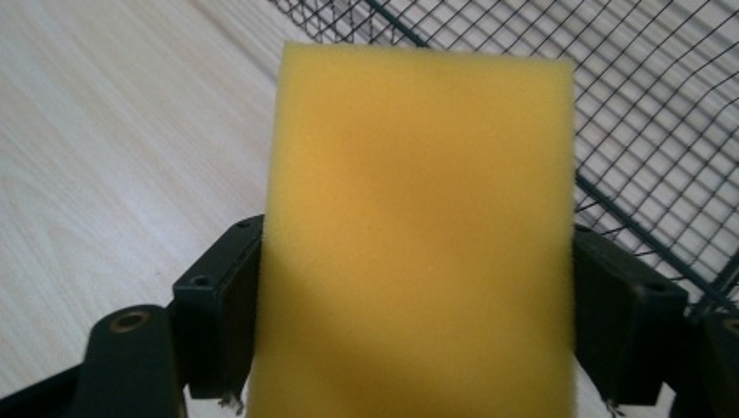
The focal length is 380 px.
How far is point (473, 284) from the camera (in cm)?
7.9
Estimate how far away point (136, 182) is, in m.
0.216
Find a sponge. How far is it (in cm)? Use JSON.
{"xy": [413, 309], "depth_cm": 7.9}
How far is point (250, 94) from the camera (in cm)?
22.8
